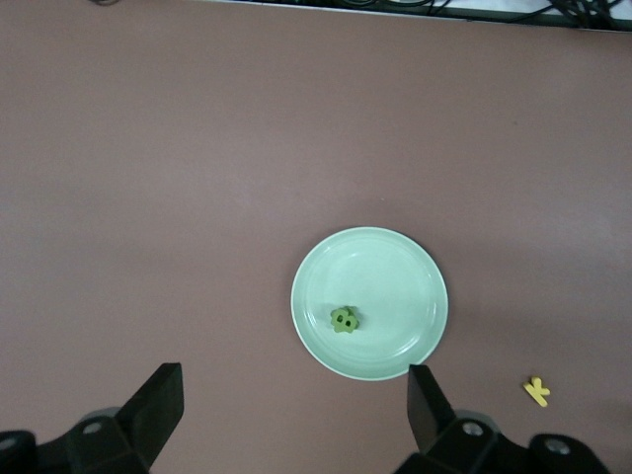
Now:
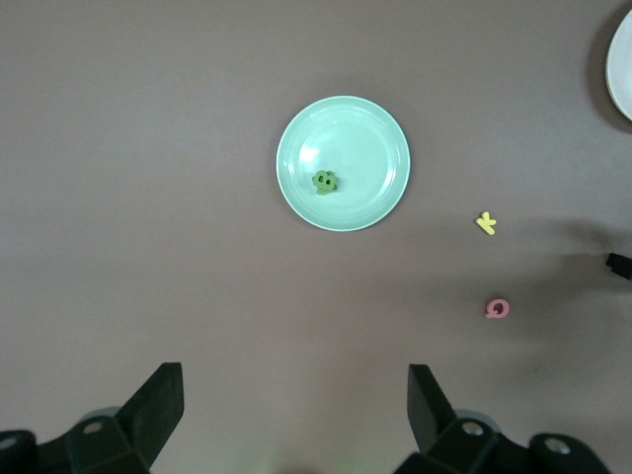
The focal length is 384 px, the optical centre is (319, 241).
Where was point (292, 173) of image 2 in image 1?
[309, 301]
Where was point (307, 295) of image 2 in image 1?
[310, 440]
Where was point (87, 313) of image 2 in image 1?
[69, 415]
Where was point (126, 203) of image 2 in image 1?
[128, 306]
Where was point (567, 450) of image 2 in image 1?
on the gripper
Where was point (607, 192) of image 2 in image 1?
out of view
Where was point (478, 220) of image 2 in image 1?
[527, 386]
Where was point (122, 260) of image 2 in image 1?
[115, 365]
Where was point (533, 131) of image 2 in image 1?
[606, 292]
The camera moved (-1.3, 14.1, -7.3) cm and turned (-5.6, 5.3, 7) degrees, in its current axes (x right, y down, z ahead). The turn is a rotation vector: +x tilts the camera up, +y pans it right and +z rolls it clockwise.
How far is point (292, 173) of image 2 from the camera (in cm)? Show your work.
In image 1: (309, 301)
Lens distortion: small
Corrected for the turn = (309, 301) rotated by (5.6, -5.3, -7) degrees = (279, 266)
Parallax in y = 266 − 173 = 93 px
Pixels from centre = 266 − 241 = 25 px
Depth = (focal length × move down − pixels from centre × move ahead) ÷ parallax = (384 × 14.1 − 25 × (-7.3)) ÷ 93 = (5414.4 − (-182.5)) ÷ 93 = 5596.9 ÷ 93 = 60.2 cm
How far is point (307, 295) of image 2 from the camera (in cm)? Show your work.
In image 1: (310, 440)
Lens distortion: small
Corrected for the turn = (310, 440) rotated by (5.6, -5.3, -7) degrees = (297, 397)
Parallax in y = 397 − 295 = 102 px
Pixels from centre = 397 − 241 = 156 px
Depth = (focal length × move down − pixels from centre × move ahead) ÷ parallax = (384 × 14.1 − 156 × (-7.3)) ÷ 102 = (5414.4 − (-1138.8)) ÷ 102 = 6553.2 ÷ 102 = 64.2 cm
